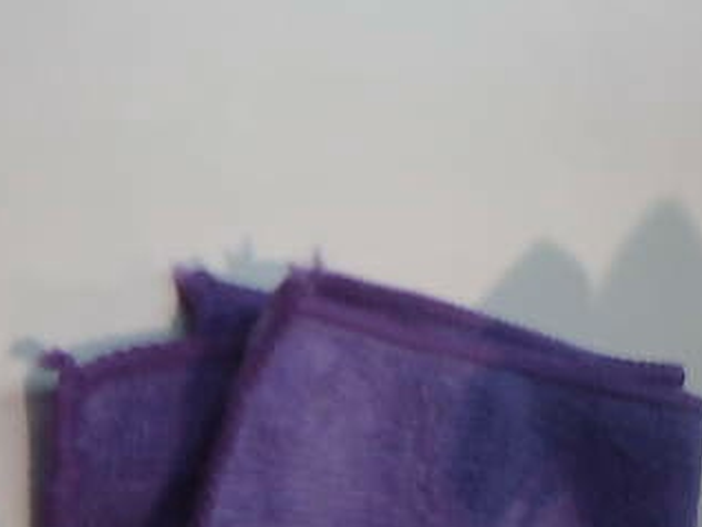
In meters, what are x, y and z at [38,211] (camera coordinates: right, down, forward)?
(-0.053, -0.009, 0.172)

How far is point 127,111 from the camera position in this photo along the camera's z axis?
0.606ft

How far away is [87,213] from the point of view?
178mm

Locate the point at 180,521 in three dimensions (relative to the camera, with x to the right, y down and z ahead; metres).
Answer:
(-0.029, 0.044, 0.169)

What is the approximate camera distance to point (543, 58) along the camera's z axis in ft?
0.85

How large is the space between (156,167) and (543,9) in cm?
12.0

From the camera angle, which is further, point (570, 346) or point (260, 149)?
point (570, 346)

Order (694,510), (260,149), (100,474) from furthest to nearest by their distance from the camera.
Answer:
(694,510)
(260,149)
(100,474)

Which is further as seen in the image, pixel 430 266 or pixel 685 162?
pixel 685 162

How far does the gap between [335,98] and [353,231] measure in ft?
0.09

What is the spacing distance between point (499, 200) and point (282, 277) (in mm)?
67

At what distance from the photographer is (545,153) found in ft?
0.84

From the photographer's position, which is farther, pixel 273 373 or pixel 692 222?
pixel 692 222

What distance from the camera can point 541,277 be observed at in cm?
25.1

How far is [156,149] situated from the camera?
187mm

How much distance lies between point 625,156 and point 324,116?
10.2 centimetres

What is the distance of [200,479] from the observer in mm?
171

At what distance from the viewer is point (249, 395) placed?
0.18 meters

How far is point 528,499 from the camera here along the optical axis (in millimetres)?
221

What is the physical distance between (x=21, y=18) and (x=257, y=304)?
64 millimetres

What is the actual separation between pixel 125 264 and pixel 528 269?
0.11 meters

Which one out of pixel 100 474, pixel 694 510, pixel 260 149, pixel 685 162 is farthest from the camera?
pixel 685 162

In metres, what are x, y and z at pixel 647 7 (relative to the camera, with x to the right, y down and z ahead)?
(0.083, -0.071, 0.287)
